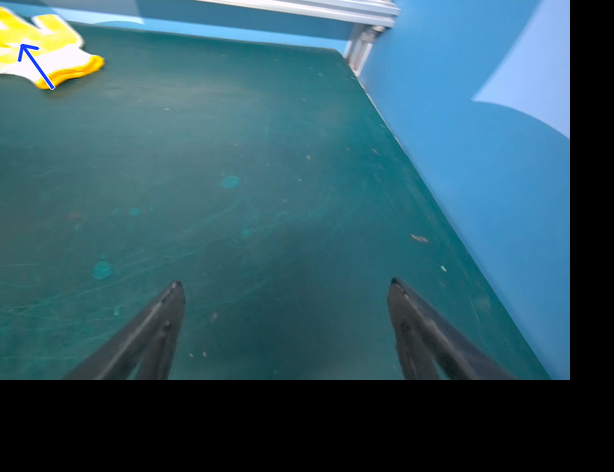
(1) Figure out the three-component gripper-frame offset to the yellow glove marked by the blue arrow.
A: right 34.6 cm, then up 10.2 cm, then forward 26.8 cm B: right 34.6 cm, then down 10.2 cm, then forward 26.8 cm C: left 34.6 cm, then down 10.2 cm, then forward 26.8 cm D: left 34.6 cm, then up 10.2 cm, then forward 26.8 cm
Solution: D
